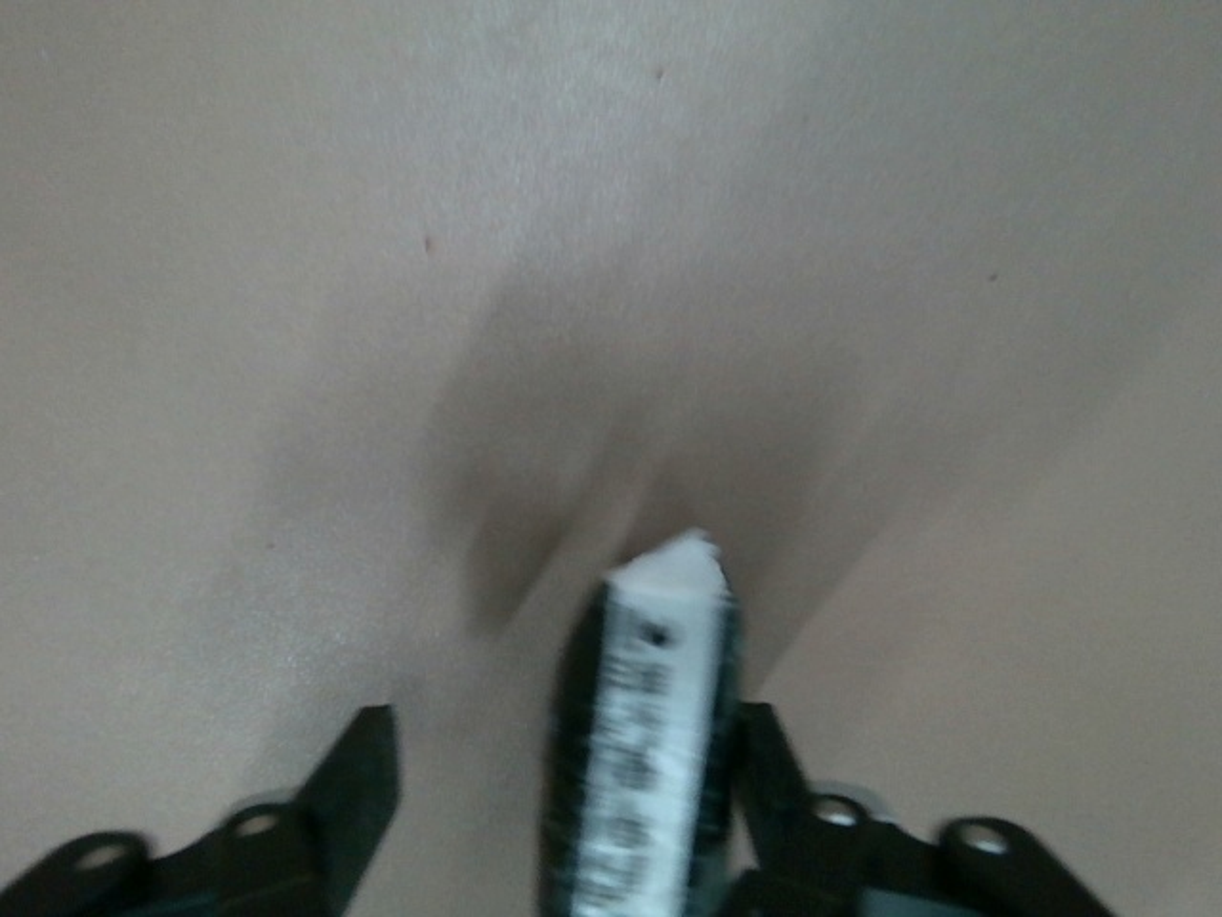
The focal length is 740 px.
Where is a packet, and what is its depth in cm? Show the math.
Location: (638, 767)
Endpoints: (555, 719), (732, 732)
Size in pixels = √((732 − 555)² + (732 − 719)²) = 177 px
True size ≈ 3.4 cm
Depth = focal length × true size / size in pixels = 740 × 3.4 / 177 = 14.2 cm
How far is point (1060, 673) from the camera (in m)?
0.19
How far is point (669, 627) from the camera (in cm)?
13.1
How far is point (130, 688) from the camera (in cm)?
17.8
